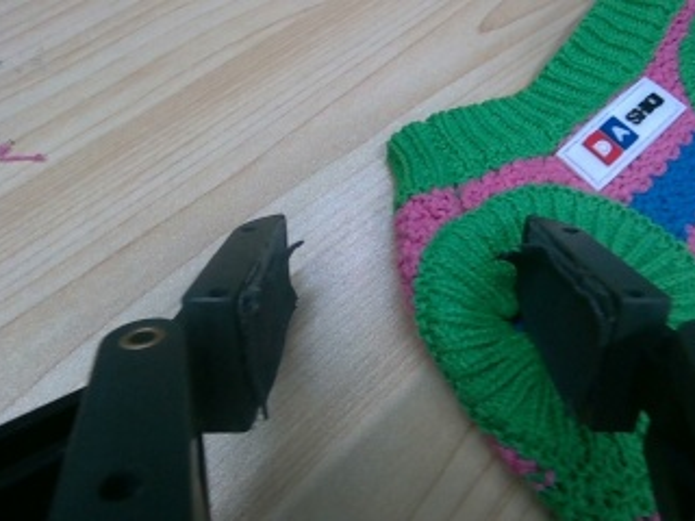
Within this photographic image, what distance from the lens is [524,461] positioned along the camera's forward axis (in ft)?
0.27

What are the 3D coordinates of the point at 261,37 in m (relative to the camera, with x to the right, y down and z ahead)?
(-0.026, -0.067, 0.143)

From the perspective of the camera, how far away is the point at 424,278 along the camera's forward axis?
3.70 inches

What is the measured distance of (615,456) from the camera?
7.9 cm

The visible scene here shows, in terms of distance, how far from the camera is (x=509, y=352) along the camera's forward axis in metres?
0.09

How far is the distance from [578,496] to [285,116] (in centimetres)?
11.1

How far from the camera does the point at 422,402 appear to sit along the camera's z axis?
98 mm

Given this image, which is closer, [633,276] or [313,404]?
[633,276]

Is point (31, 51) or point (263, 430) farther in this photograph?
point (31, 51)

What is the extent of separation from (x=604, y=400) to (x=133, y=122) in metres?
0.13

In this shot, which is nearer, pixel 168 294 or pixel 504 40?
pixel 168 294

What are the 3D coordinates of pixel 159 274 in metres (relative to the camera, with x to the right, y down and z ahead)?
(-0.044, 0.003, 0.112)

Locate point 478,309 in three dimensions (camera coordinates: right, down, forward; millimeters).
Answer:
(26, 10, 92)

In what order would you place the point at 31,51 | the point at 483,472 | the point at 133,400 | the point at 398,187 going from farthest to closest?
the point at 31,51, the point at 398,187, the point at 483,472, the point at 133,400

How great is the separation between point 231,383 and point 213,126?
0.08 metres

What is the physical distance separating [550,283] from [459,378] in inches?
0.97

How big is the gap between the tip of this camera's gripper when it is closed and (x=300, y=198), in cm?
3.4

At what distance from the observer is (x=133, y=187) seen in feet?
0.40

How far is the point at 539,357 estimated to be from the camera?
0.290 ft

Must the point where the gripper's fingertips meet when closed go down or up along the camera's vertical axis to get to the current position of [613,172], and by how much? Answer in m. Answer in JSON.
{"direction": "up", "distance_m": 0.022}

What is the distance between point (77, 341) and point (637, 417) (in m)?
0.11

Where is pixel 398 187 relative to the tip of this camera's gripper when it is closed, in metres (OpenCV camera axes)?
(-0.003, -0.020, 0.008)

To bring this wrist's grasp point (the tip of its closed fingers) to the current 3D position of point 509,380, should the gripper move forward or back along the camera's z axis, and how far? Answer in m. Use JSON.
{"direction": "back", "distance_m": 0.024}

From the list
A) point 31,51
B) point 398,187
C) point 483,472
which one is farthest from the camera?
point 31,51

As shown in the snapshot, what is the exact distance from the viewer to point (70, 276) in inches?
4.42

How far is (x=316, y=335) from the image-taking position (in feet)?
0.34
